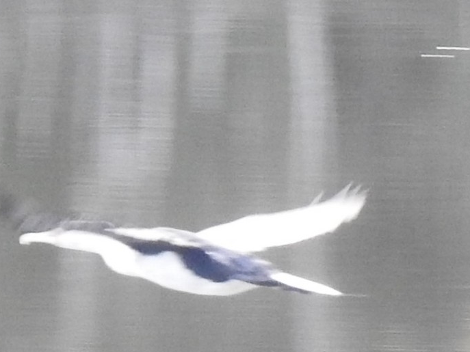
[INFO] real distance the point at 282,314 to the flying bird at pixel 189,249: 0.3 metres
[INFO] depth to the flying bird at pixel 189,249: 3.6 metres
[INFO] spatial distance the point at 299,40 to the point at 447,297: 0.8 metres
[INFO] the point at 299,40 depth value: 4.0 metres
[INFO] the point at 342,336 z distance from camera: 3.7 metres
